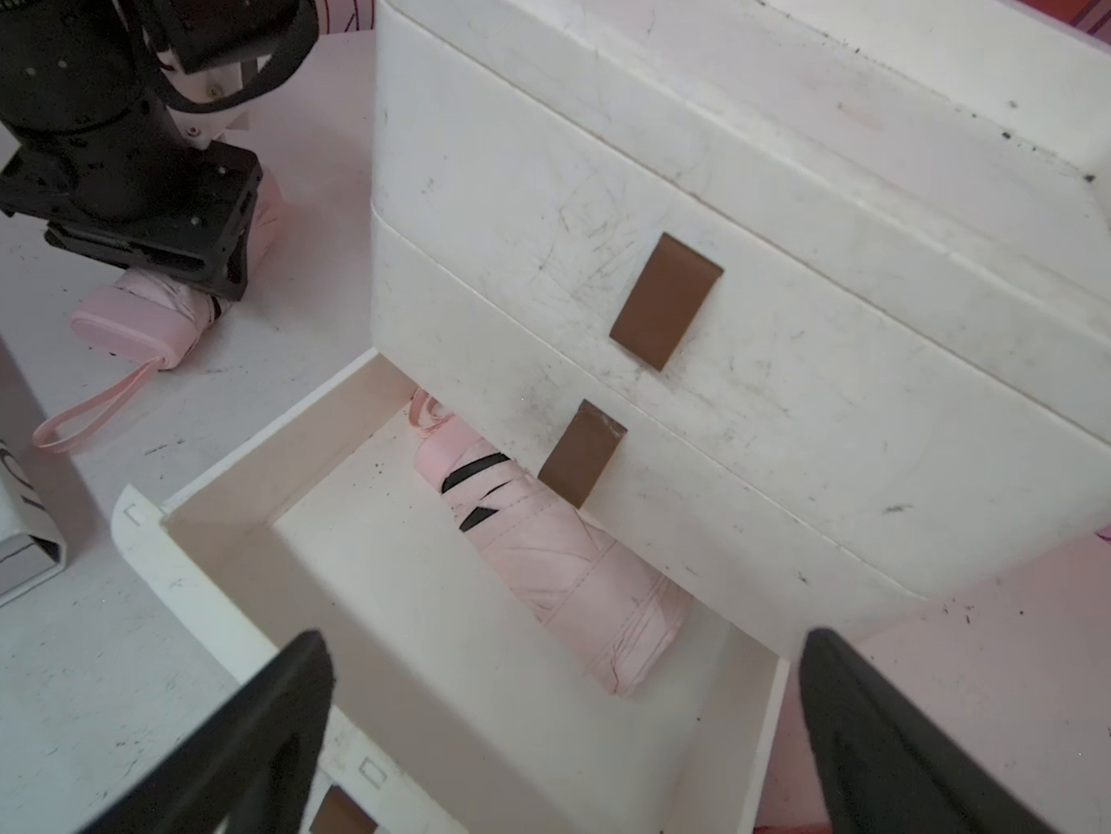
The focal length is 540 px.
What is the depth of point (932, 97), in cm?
25.6
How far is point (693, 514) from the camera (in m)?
0.214
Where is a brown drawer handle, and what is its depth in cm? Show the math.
Position in the image: (675, 282)
Endpoints: (631, 353), (694, 250)
Size in pixels = sqrt((694 - 631)^2 + (353 - 250)^2) = 121 px
Actual size: about 3.6 cm
Depth = focal length * actual size / size in pixels = 540 * 3.6 / 121 = 16.1 cm
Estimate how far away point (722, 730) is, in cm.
25.0
